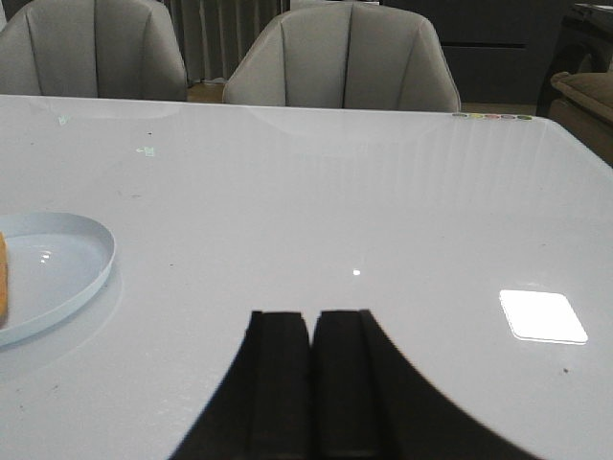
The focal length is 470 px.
Question: How far does the surface at (219, 177) sit from the surface at (64, 138)? Round it.
Answer: approximately 28 centimeters

Question: Range to the surface at (541, 297)? Round it.
Answer: approximately 40 centimeters

Question: what is distance between the surface at (523, 342) and the surface at (541, 297)
Round it.
Answer: approximately 7 centimeters

Question: Depth reading at the surface at (219, 177)? Round it.
Answer: approximately 60 centimeters

Question: Which has the lower depth value, the surface at (64, 138) or the surface at (523, 342)?
Answer: the surface at (523, 342)

Question: is the surface at (308, 178) closer than 30 centimeters to the camera
Answer: nope

Question: Estimate how far from the lens the surface at (552, 261) is. Round it.
Answer: approximately 45 centimeters

Question: Report the point-to-point distance between the surface at (552, 261) and the surface at (308, 178). Round it.
Answer: approximately 29 centimeters

